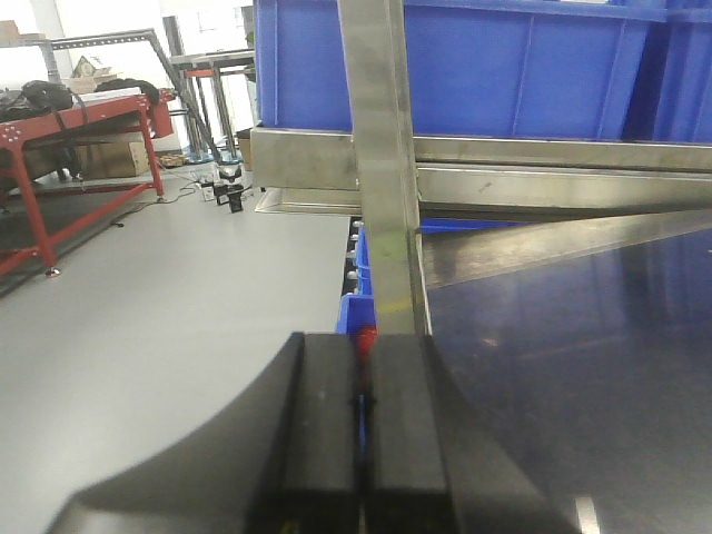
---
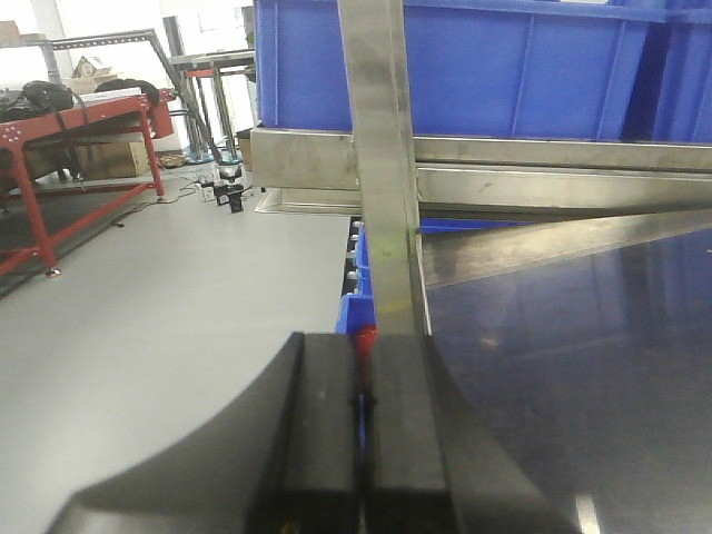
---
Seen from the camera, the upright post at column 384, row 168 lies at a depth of 594 millimeters.
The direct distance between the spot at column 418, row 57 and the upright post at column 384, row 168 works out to 143 millimeters.
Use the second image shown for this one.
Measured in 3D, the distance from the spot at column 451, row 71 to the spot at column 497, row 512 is 627 millimeters.
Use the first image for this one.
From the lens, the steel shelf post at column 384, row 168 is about 592 millimeters away.
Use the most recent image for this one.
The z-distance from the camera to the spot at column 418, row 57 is 631 millimeters.
